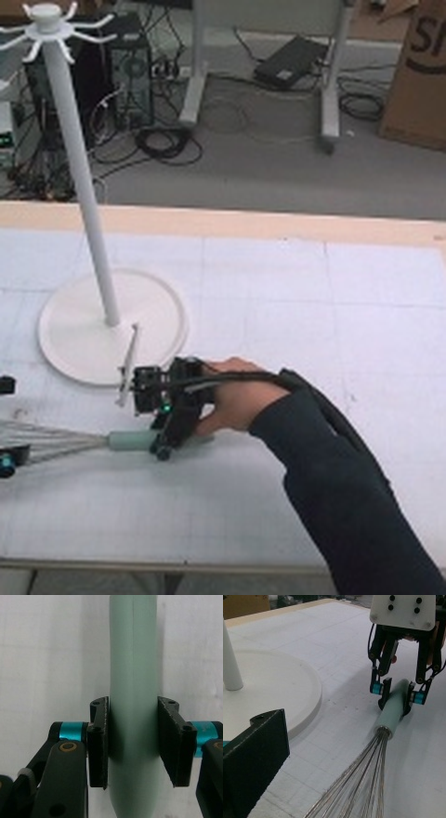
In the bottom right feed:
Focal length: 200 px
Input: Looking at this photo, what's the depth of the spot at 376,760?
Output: 7.8 inches
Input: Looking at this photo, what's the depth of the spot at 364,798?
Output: 6.7 inches
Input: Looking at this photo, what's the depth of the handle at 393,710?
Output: 8.9 inches
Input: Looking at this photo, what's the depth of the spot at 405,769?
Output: 7.6 inches
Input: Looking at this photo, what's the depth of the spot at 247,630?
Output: 16.9 inches
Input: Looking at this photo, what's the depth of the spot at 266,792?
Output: 6.7 inches
